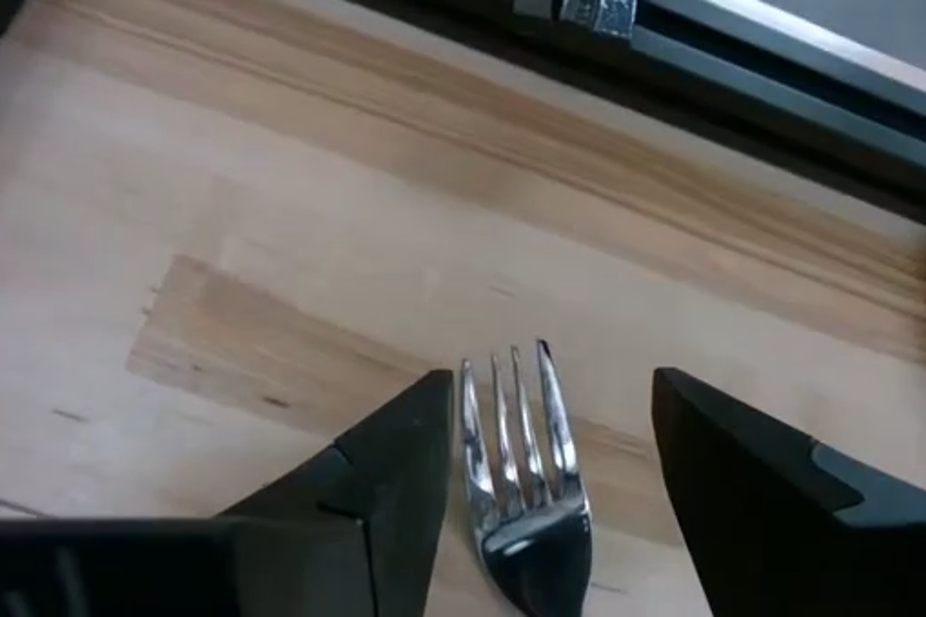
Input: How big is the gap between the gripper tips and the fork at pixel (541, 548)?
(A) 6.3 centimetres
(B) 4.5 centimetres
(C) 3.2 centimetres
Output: C
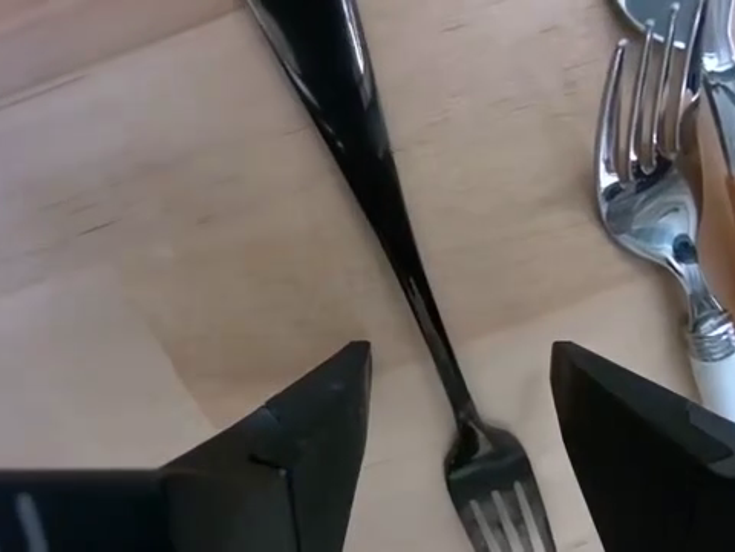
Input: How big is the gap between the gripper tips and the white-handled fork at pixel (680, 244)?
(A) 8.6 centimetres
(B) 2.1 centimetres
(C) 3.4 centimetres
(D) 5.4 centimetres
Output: D
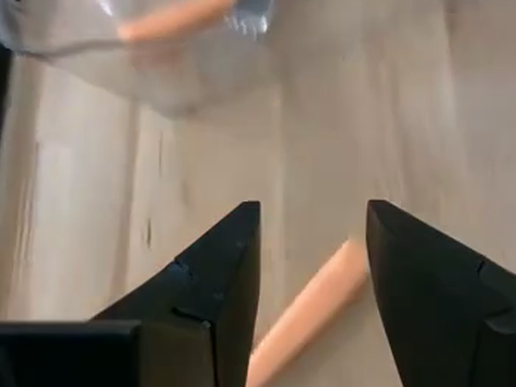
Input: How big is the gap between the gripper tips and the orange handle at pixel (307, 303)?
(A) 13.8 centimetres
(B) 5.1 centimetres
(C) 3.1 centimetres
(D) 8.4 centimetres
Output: A
